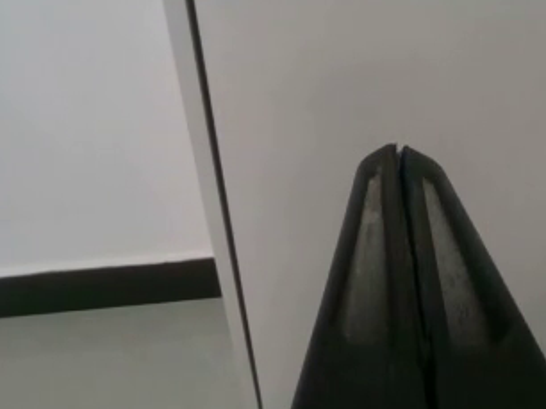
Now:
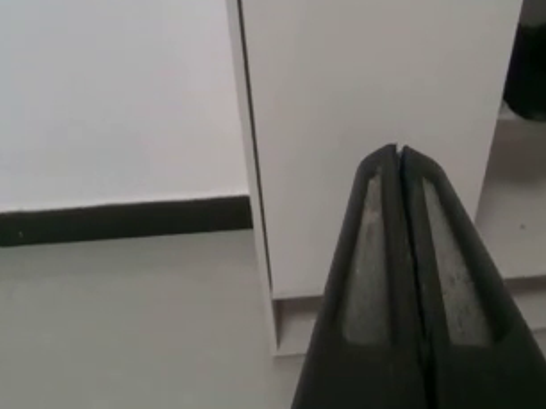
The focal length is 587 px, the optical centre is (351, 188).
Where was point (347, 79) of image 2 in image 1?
[376, 141]
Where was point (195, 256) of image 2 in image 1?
[162, 337]
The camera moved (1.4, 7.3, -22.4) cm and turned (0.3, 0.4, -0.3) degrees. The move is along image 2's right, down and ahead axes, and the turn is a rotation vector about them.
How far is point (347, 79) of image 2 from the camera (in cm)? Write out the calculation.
Same point in image 1: (376, 141)
Lens distortion: small
Without the rotation = (376, 141) rotated by (-0.3, -0.4, 0.3) degrees = (372, 144)
Parallax in y = 144 − 79 = 65 px
Pixels from centre = 144 − 188 = -44 px
Depth = (focal length × move down − pixels from centre × move ahead) ÷ parallax = (587 × 7.3 − (-44) × (-22.4)) ÷ 65 = (4285.1 − 985.6) ÷ 65 = 3299.5 ÷ 65 = 50.8 cm
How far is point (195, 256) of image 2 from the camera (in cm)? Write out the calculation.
Same point in image 1: (162, 337)
Lens distortion: small
Without the rotation = (162, 337) rotated by (-0.3, -0.4, 0.3) degrees = (156, 340)
Parallax in y = 340 − 256 = 84 px
Pixels from centre = 340 − 188 = 152 px
Depth = (focal length × move down − pixels from centre × move ahead) ÷ parallax = (587 × 7.3 − 152 × (-22.4)) ÷ 84 = (4285.1 − (-3404.8)) ÷ 84 = 7689.9 ÷ 84 = 91.5 cm
